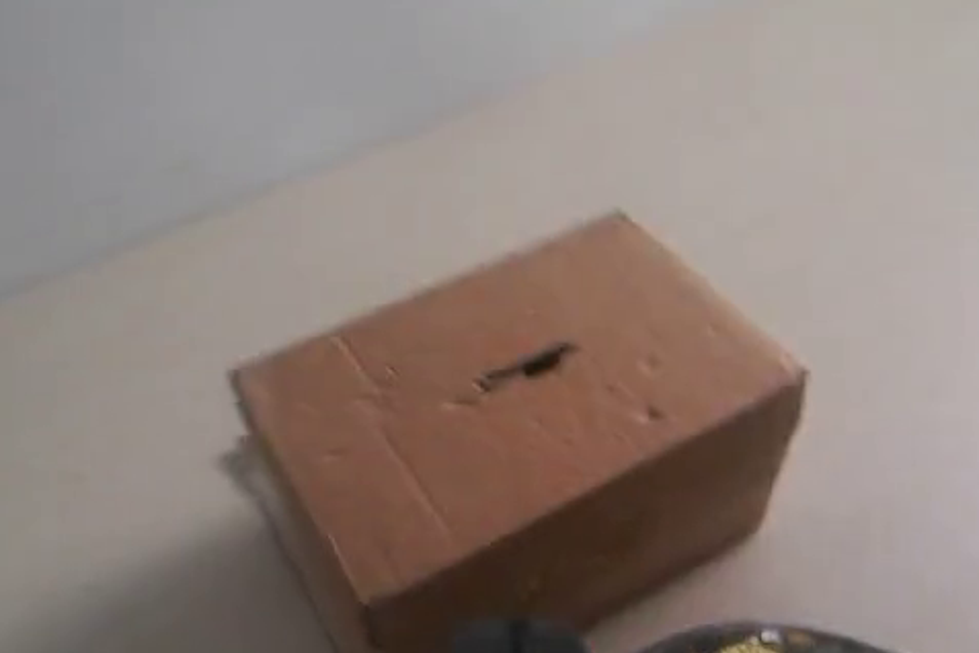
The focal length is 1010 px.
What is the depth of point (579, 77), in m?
0.767
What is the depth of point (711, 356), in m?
0.403
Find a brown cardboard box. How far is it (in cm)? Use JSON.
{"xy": [532, 438], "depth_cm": 37.9}
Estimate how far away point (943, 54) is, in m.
0.764
